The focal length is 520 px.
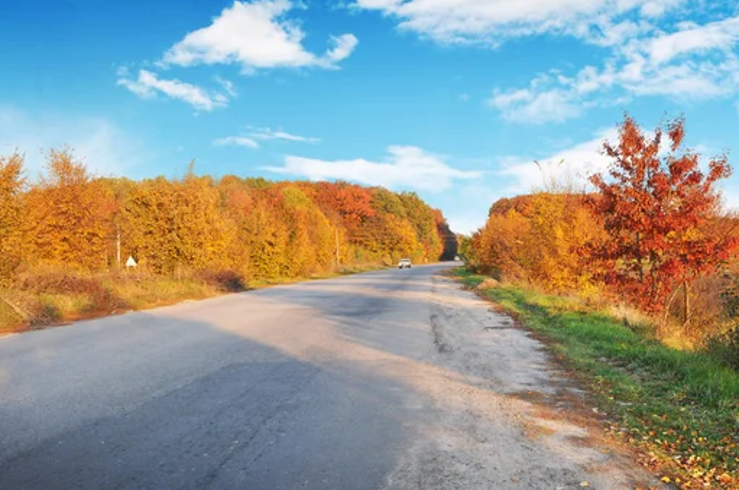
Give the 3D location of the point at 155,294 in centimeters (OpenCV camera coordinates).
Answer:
(-792, 182, 1972)

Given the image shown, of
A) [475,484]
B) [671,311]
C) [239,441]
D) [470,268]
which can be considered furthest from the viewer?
[470,268]

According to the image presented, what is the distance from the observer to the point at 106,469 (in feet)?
13.7

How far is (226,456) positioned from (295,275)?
134ft

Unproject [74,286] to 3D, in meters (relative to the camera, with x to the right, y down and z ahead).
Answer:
(-9.16, 1.30, 16.63)

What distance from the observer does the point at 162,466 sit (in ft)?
13.8

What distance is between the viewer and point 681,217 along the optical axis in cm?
1089

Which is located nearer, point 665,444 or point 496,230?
point 665,444

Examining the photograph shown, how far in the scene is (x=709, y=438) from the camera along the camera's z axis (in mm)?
4863

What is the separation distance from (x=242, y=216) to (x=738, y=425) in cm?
3643

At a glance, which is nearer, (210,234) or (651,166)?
(651,166)

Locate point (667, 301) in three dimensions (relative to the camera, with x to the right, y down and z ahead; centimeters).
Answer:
(703, 133, 1213)

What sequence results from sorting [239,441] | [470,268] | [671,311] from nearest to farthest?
[239,441], [671,311], [470,268]

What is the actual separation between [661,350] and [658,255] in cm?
376

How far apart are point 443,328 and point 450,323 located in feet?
3.70

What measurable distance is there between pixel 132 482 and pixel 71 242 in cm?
2220

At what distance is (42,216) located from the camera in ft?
73.7

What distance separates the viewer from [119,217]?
32132mm

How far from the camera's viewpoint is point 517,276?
2697 cm

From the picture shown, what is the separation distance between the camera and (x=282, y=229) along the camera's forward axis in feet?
135

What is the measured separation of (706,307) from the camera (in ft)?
46.5

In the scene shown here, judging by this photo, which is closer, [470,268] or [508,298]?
[508,298]

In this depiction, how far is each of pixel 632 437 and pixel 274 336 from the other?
7374mm
